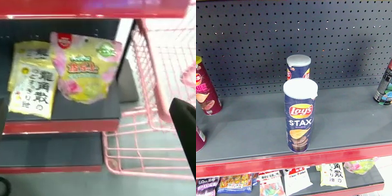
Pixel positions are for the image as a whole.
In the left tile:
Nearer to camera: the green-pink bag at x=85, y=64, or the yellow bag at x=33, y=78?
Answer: The green-pink bag.
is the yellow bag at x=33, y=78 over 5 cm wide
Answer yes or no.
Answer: Yes.
